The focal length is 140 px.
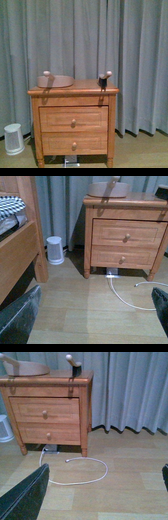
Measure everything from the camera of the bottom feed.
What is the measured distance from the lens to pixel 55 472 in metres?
0.845

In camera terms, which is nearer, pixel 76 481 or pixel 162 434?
pixel 76 481

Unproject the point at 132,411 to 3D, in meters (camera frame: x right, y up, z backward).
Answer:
(0.370, 0.186, -1.041)

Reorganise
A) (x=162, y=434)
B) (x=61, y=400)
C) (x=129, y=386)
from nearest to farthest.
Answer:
1. (x=61, y=400)
2. (x=129, y=386)
3. (x=162, y=434)

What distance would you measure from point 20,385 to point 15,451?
511 millimetres

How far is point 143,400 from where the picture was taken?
3.106 ft

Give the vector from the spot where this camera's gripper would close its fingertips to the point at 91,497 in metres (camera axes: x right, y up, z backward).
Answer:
(0.021, -0.283, -0.585)

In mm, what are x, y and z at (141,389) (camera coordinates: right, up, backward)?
(400, 328, -944)

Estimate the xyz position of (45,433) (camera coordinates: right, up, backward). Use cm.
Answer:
(-23.0, 1.4, -86.5)

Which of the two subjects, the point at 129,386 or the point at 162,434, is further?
the point at 162,434

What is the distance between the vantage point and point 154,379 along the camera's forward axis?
912mm

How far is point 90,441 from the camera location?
1.124 meters

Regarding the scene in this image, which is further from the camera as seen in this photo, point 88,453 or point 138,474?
point 88,453

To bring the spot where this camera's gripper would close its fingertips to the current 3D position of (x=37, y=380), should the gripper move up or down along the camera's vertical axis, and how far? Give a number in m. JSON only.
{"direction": "up", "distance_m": 0.295}

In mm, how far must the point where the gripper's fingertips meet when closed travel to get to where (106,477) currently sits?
741

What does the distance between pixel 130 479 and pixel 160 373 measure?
71.8 cm

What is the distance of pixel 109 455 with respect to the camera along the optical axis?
966 millimetres

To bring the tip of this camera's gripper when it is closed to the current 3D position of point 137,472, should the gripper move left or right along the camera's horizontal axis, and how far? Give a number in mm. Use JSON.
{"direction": "right", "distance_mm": 308}

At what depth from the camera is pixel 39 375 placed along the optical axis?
76.5cm

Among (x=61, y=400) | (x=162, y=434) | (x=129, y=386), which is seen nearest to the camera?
(x=61, y=400)

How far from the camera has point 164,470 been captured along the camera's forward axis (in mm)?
95

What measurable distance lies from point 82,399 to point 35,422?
31.8 cm

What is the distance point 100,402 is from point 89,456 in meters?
0.403

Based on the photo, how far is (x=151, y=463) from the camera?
880mm

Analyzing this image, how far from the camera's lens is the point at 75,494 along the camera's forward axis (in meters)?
0.707

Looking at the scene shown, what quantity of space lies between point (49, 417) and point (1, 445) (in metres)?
0.568

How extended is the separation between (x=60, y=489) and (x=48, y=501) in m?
0.084
